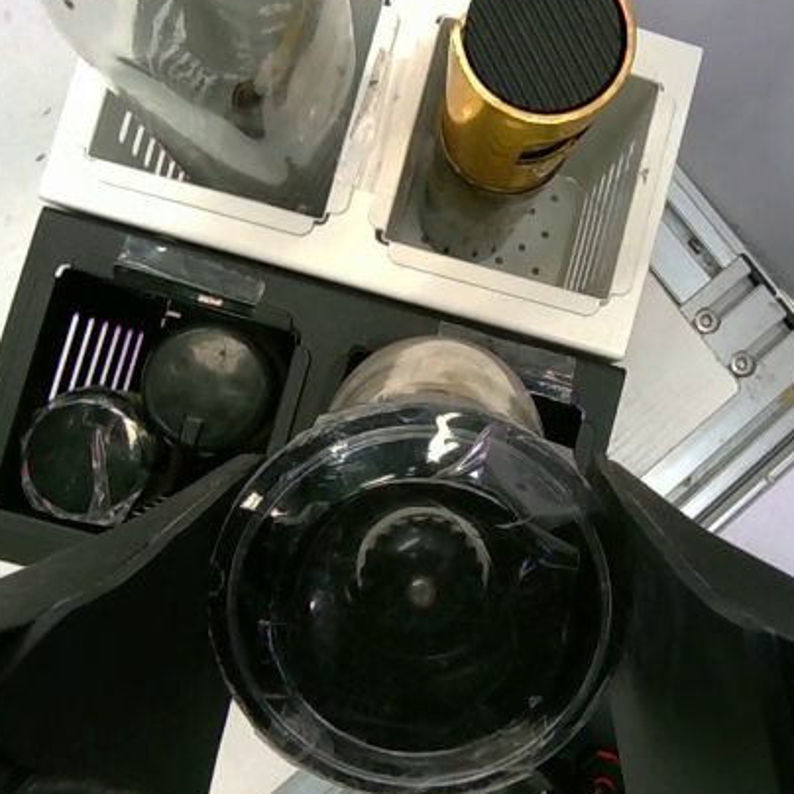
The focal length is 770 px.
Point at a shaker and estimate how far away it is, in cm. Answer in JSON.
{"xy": [415, 696], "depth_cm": 11.3}
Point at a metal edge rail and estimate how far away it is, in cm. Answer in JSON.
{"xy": [736, 303], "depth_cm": 40.1}
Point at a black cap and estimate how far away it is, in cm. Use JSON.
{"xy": [539, 67], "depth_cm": 17.5}
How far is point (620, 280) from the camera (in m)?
0.243
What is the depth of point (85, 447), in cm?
22.9
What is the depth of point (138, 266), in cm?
23.2
